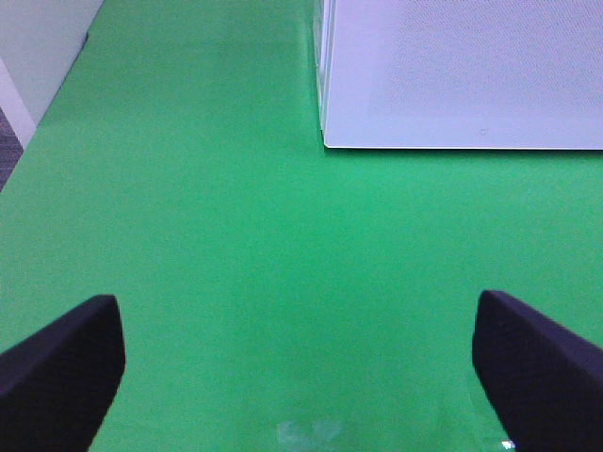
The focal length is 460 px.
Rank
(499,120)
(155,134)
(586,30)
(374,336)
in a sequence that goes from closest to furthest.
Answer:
(374,336) < (586,30) < (499,120) < (155,134)

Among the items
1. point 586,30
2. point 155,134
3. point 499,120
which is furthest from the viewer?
point 155,134

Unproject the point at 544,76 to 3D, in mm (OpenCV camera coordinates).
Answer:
(237, -125, 455)

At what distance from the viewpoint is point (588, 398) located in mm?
79

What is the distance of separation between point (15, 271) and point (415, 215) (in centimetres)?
37.5

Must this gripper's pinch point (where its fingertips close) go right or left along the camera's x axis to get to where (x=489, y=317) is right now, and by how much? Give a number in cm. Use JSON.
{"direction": "right", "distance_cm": 4.6}

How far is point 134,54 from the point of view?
0.653 metres

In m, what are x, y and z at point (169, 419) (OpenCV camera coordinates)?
(-0.094, 0.154, 0.338)

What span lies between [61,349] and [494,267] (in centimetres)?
40.5

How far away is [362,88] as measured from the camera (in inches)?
17.89

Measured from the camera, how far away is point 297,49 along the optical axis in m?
0.667

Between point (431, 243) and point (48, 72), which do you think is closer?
point (431, 243)

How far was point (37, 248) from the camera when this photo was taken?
434mm

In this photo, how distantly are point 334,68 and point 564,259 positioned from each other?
0.911 feet

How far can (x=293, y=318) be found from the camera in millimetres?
391

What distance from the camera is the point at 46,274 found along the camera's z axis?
0.416 m

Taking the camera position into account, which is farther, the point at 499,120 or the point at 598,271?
the point at 499,120

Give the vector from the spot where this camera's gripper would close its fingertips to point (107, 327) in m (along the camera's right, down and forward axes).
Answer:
(-0.045, -0.003, -0.010)

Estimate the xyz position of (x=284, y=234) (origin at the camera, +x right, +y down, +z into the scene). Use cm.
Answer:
(-1.5, 2.8, 45.0)

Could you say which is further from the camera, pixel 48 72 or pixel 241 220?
pixel 48 72

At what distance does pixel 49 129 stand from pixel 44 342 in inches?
20.73

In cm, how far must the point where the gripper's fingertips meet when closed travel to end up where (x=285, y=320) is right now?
27.7

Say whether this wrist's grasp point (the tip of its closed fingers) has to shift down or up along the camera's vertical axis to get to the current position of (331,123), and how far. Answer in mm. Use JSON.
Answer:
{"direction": "up", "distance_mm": 117}

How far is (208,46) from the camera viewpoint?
26.30 inches

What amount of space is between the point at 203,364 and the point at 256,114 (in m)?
0.314

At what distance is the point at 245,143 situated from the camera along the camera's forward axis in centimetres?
53.4

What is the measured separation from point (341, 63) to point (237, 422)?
0.315 m
